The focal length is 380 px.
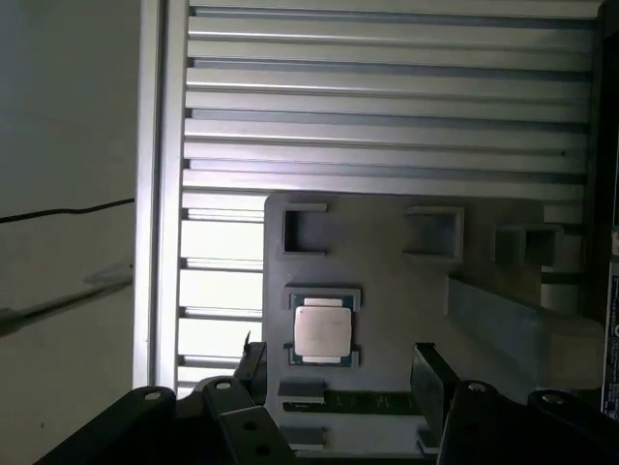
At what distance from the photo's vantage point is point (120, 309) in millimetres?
1146

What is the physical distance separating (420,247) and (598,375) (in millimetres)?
151

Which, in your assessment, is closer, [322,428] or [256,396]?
[256,396]

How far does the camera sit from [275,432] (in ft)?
0.274

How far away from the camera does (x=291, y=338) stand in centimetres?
29.8

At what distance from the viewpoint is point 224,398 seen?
103 mm

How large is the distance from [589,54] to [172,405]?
0.369 meters

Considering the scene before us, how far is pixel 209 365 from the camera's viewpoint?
0.311 m

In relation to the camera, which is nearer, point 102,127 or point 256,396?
point 256,396

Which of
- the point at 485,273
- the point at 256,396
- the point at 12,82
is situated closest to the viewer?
the point at 256,396

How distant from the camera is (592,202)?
288mm

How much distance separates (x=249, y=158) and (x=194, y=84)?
0.238 ft

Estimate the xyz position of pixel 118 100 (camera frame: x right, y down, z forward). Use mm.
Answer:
(-574, -409, 1134)

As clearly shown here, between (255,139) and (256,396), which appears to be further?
(255,139)

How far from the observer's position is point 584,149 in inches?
11.70

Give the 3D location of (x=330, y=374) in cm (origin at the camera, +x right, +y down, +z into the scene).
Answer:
(1.6, 10.8, 30.1)

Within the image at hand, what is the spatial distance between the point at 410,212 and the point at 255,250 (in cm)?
12.3

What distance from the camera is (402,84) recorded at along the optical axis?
0.298 meters

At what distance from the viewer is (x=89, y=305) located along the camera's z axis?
3.764 feet

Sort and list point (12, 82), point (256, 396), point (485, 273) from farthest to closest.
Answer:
point (12, 82) → point (485, 273) → point (256, 396)

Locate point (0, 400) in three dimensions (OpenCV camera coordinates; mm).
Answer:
(-958, 505, 1171)

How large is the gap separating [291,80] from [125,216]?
3.285 feet

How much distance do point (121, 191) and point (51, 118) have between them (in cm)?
30.5
